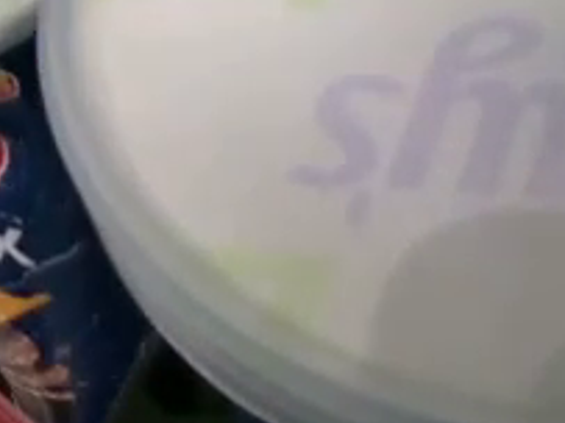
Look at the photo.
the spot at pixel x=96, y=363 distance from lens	313 mm
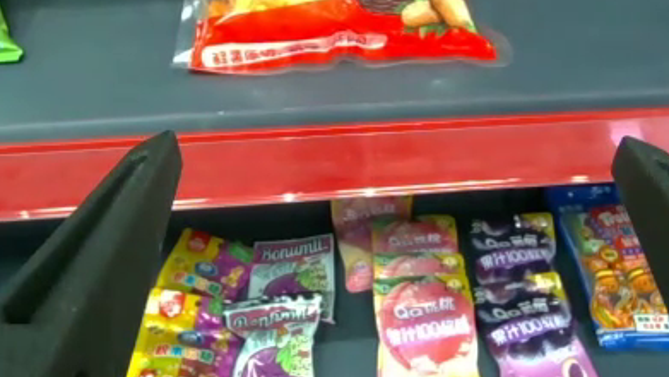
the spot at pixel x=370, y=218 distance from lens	764 mm
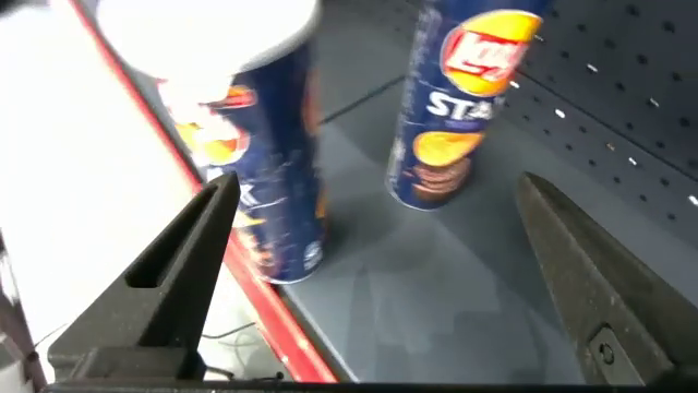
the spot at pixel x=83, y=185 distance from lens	1483 mm
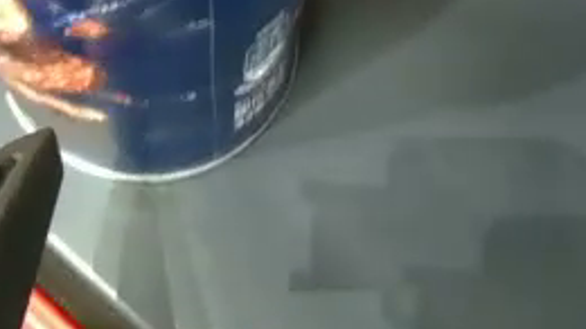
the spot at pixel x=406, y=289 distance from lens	161 mm
